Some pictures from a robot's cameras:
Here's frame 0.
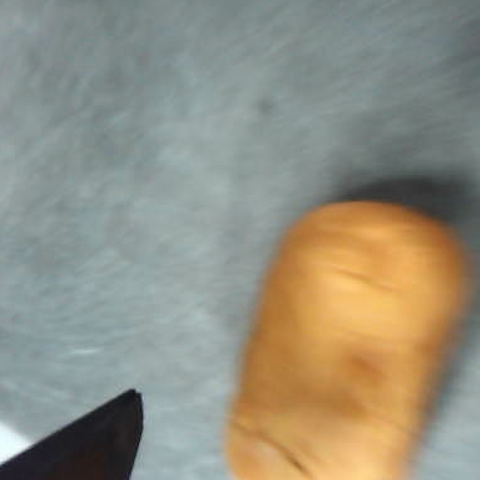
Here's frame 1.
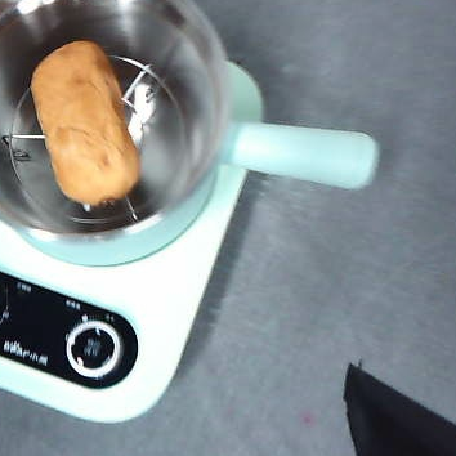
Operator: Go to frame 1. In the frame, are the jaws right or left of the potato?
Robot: Right.
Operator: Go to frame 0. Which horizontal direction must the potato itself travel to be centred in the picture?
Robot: Left.
